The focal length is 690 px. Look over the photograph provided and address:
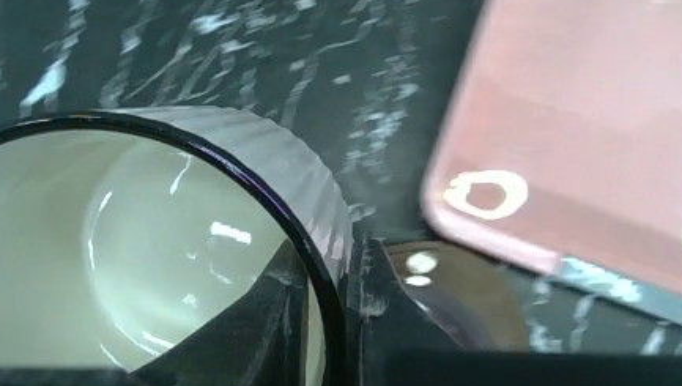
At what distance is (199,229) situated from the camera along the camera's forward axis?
0.571ft

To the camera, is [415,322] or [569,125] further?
[569,125]

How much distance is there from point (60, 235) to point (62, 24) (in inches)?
10.79

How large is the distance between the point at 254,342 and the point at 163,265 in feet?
0.30

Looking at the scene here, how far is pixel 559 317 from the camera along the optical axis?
14.61 inches

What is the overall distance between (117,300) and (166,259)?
16mm

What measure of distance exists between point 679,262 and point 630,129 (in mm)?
77

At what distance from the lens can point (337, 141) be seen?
15.06 inches

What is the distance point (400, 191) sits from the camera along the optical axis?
379 mm

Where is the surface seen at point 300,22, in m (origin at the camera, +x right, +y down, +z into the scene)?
(-0.023, -0.097, 0.387)

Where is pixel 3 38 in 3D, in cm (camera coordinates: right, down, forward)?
(-19.4, -8.9, 39.7)

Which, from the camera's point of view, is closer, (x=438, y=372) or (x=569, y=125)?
(x=438, y=372)

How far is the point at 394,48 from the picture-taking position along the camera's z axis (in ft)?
1.26

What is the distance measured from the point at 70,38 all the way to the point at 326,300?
0.34 m

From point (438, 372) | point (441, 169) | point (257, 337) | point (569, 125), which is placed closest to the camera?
point (438, 372)

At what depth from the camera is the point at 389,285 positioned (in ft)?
0.36

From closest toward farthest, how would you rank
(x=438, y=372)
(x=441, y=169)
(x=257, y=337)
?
(x=438, y=372)
(x=257, y=337)
(x=441, y=169)

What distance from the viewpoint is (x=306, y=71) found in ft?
1.26

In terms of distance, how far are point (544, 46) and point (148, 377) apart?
0.34m

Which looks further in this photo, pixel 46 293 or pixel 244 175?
pixel 46 293

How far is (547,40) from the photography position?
37.5cm

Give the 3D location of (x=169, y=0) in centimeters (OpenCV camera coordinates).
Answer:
(-9.8, -11.0, 39.2)

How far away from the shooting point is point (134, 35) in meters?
0.39
